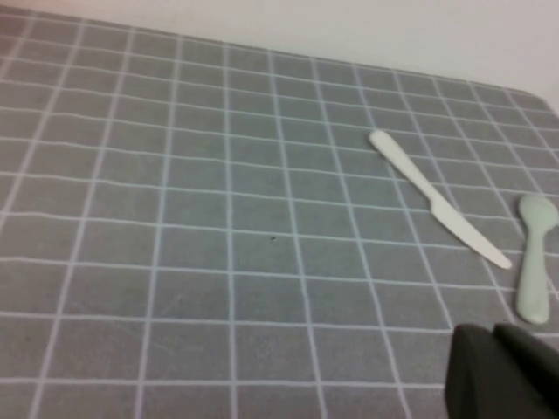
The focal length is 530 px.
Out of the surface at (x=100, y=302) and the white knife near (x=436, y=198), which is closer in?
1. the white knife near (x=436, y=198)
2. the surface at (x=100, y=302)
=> 2. the surface at (x=100, y=302)
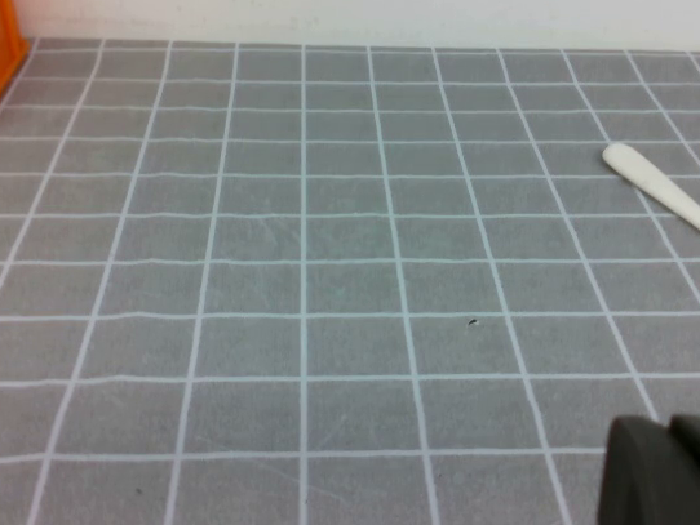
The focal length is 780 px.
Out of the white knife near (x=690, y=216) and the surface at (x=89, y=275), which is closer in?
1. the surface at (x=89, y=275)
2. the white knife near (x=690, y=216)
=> 1. the surface at (x=89, y=275)
